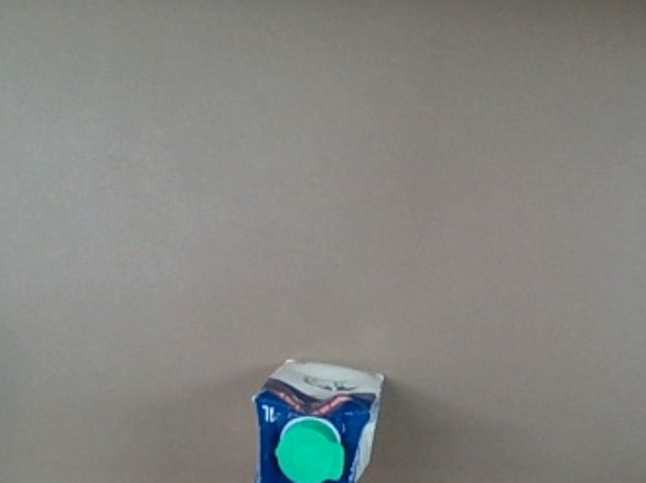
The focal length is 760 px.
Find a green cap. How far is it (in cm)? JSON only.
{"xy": [310, 448], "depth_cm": 38.4}
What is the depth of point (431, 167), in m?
0.568
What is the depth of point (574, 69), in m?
0.562
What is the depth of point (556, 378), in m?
0.568
